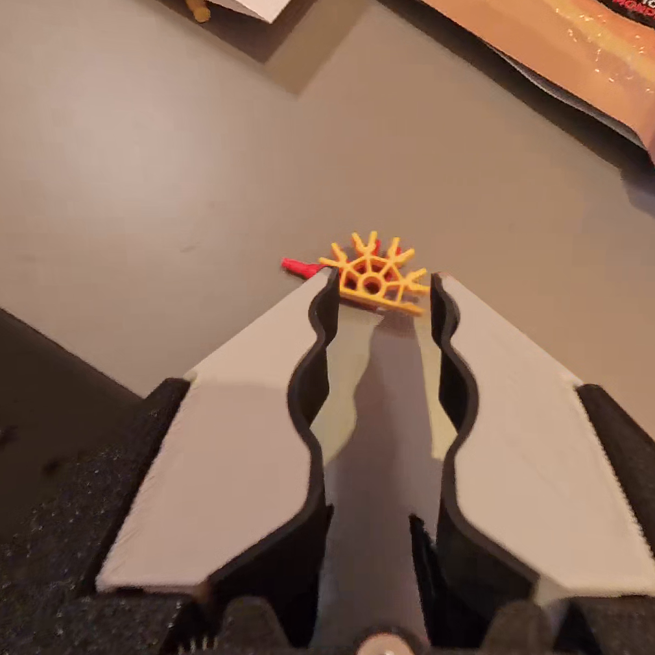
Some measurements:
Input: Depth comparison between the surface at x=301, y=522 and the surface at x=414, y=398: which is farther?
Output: The surface at x=414, y=398.
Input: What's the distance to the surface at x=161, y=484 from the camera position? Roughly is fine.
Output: 8 centimetres.
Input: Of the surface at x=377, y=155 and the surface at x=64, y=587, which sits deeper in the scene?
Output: The surface at x=377, y=155.
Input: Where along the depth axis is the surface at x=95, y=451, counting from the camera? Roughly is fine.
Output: 15 centimetres.
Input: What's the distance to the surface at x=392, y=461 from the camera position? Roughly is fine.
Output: 17 centimetres.
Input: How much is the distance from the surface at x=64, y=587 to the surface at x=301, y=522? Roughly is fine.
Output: 3 centimetres.
